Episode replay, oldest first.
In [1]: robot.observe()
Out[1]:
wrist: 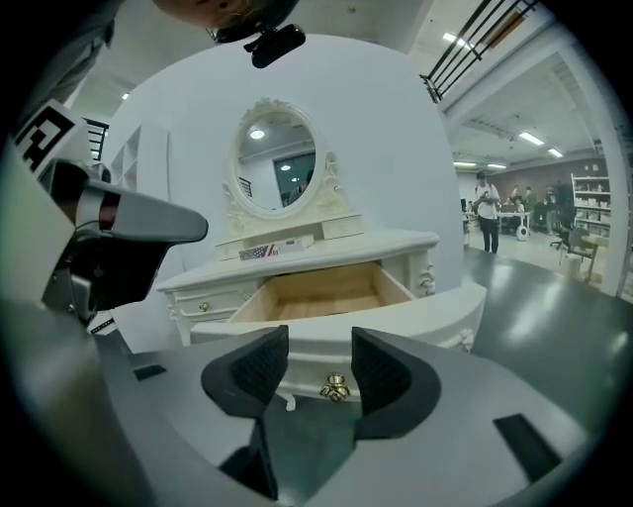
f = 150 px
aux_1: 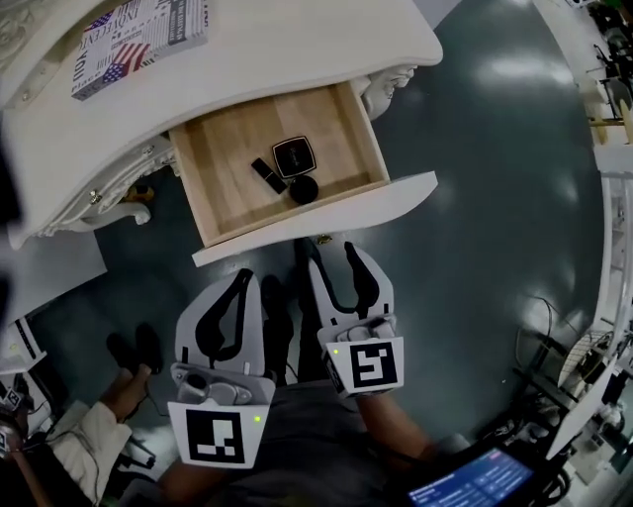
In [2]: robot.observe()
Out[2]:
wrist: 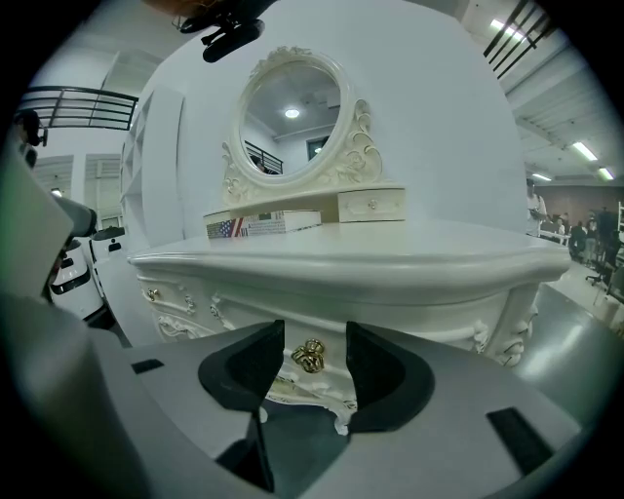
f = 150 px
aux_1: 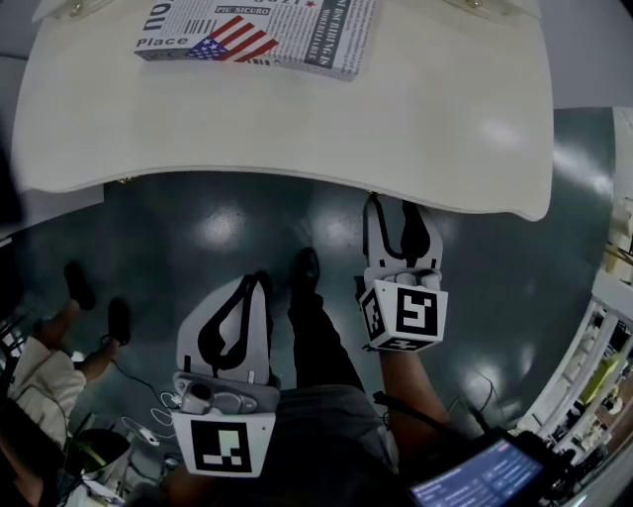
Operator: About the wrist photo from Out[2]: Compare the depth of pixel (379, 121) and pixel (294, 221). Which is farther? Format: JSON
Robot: {"estimate": "pixel (379, 121)"}
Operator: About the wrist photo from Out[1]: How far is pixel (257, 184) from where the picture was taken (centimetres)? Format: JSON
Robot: {"estimate_cm": 74.4}
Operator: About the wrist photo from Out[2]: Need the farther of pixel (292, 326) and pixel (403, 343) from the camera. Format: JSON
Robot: {"estimate": "pixel (292, 326)"}
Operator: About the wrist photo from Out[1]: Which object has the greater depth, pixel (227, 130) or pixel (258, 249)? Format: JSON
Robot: {"estimate": "pixel (227, 130)"}
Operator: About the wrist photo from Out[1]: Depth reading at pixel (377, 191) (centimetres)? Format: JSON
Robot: {"estimate_cm": 68.6}
